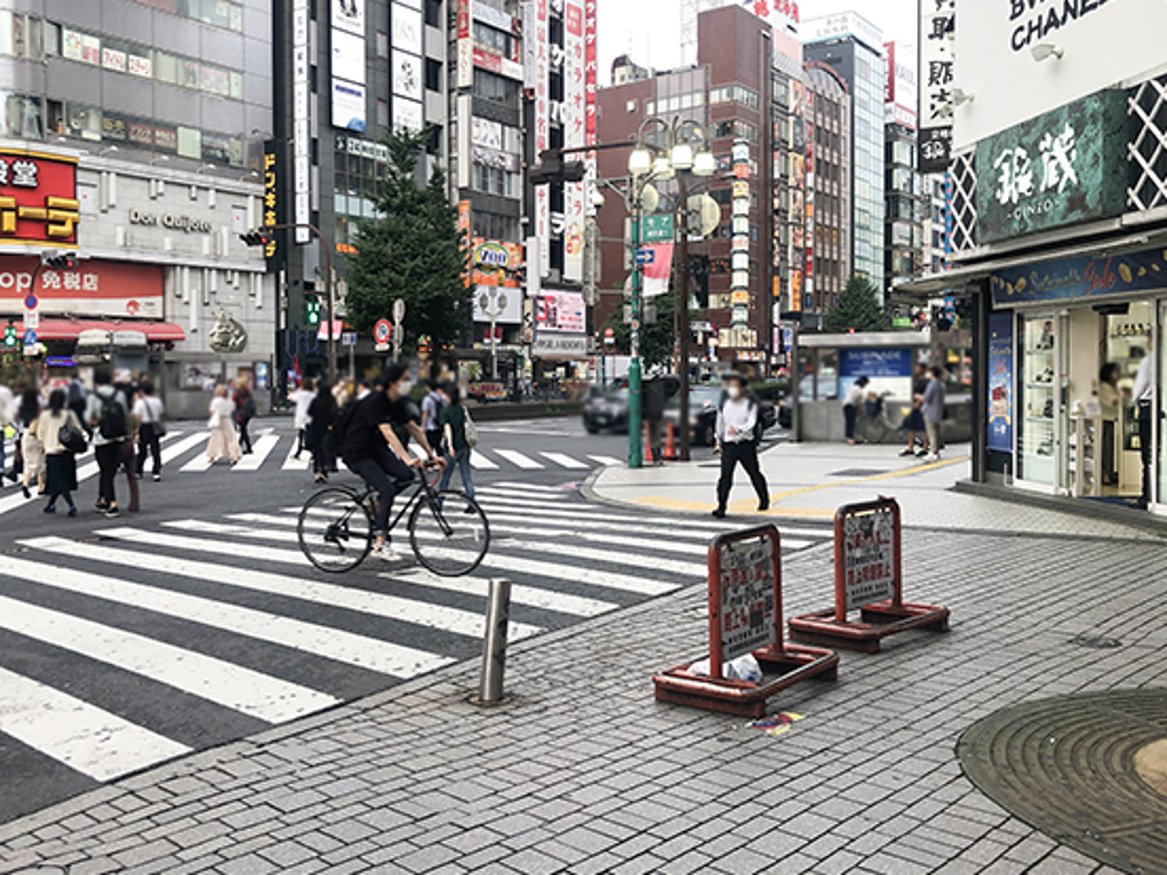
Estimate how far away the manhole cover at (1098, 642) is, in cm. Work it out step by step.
Edges: (1068, 640), (1122, 645)
Real size ≈ 36.6 cm
Apparent size = sqrt((1122 - 1068)^2 + (645 - 640)^2) = 54 px
Focal length ≈ 1060 px
Depth = focal length * real size / apparent size = 1060 * 36.6 / 54 = 718.4 cm
